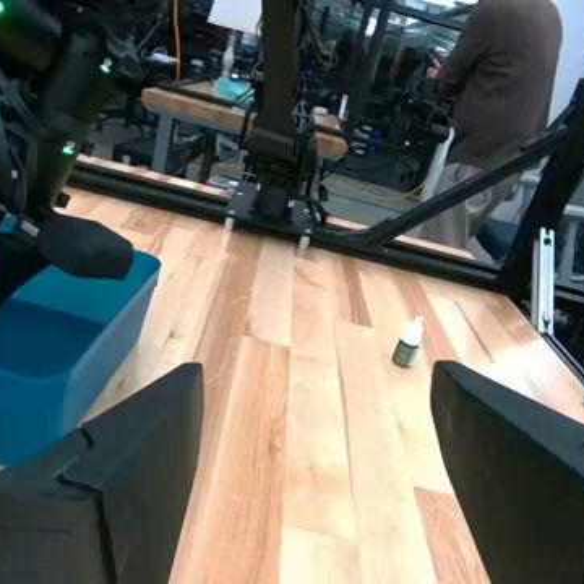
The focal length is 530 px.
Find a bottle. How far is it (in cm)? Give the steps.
Pixel: (409, 343)
Edges: (399, 365), (421, 318)
Size in the image = sqrt((421 - 399)^2 + (365 - 318)^2) = 52 px
Real size ≈ 4.9 cm
Depth = focal length * real size / size in the image = 530 * 4.9 / 52 = 49.9 cm
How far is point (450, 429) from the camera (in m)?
0.095
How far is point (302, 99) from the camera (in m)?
0.637
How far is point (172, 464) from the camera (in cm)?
8.5
